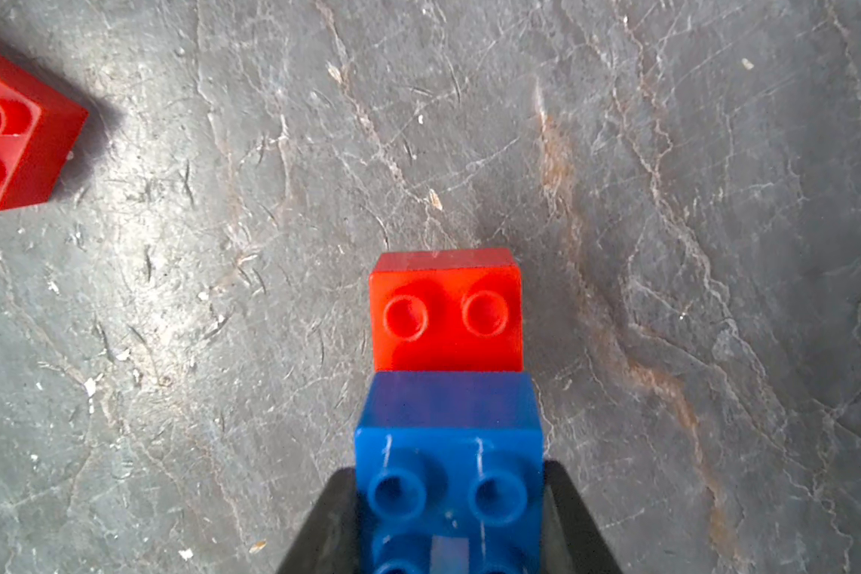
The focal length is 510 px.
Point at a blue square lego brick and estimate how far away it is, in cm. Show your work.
Pixel: (447, 437)
Edges: (359, 490), (542, 491)
Size in the image = sqrt((542 - 359)^2 + (491 - 490)^2) = 183 px
Real size: about 3.0 cm
Distance = focal length * real size / size in the image = 510 * 3.0 / 183 = 8.4 cm
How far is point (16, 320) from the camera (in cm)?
16.2
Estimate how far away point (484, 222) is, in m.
0.16
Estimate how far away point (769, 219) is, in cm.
16.4
